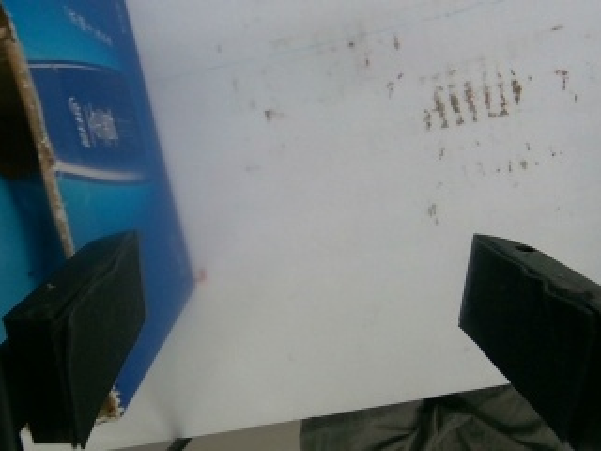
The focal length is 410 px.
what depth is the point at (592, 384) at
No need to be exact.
7 centimeters.
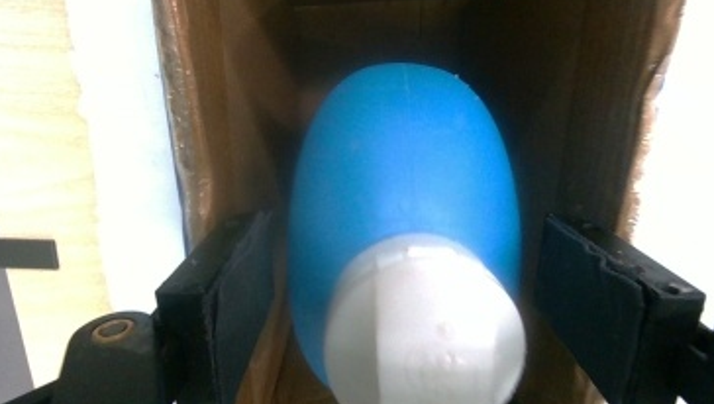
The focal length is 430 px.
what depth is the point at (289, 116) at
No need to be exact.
20 centimeters.
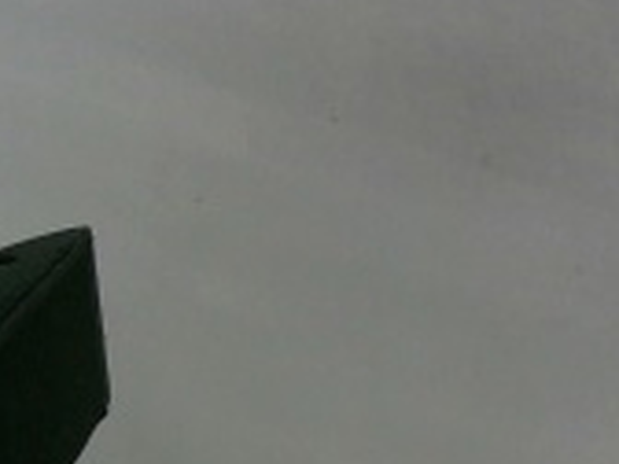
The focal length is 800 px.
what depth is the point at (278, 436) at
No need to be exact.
17 centimeters.
